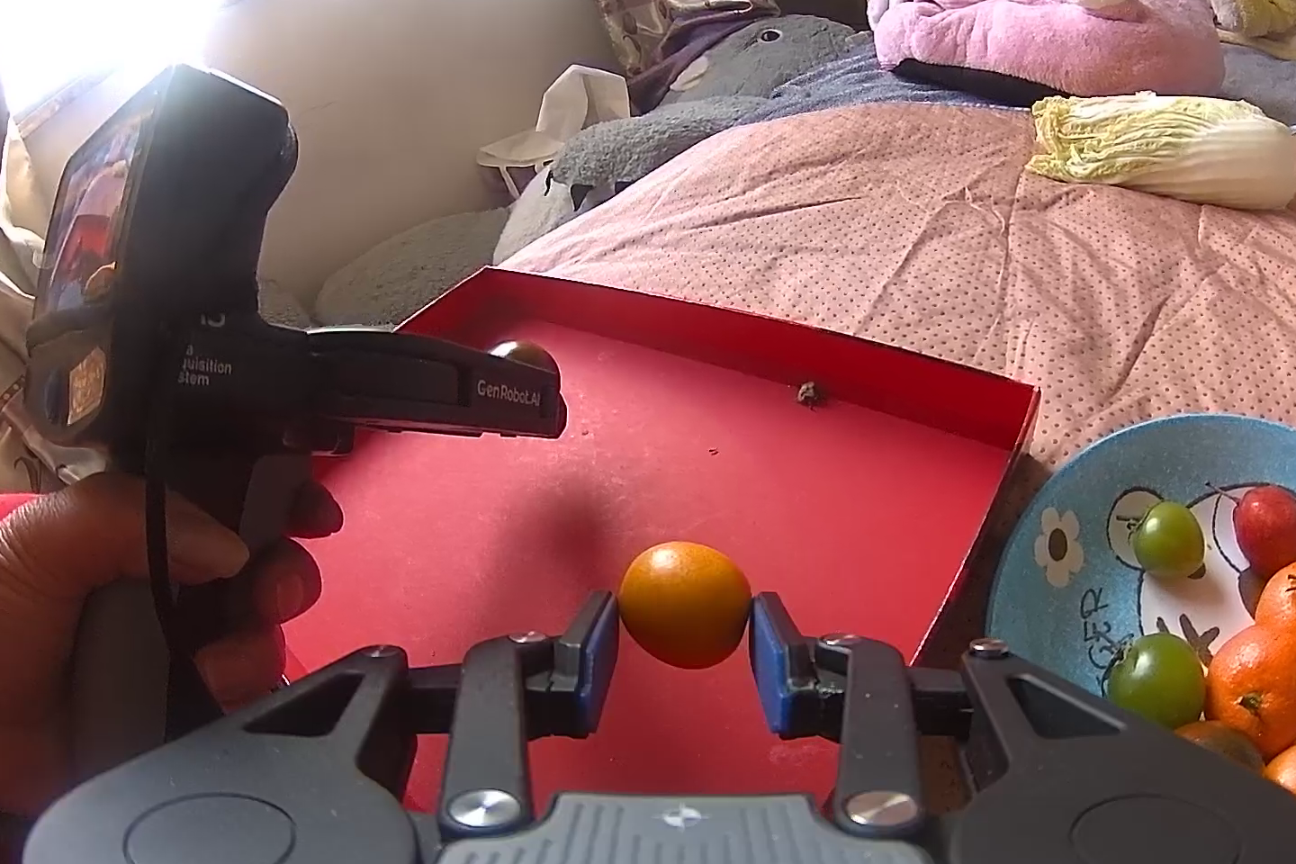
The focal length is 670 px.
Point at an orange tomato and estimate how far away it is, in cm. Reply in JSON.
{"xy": [685, 616], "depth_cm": 12.4}
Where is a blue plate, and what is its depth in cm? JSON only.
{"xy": [1074, 499], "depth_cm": 20.8}
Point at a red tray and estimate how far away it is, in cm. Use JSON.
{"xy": [881, 509], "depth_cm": 24.2}
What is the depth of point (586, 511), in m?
0.276
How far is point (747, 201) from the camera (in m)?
0.449
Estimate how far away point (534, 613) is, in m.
0.244
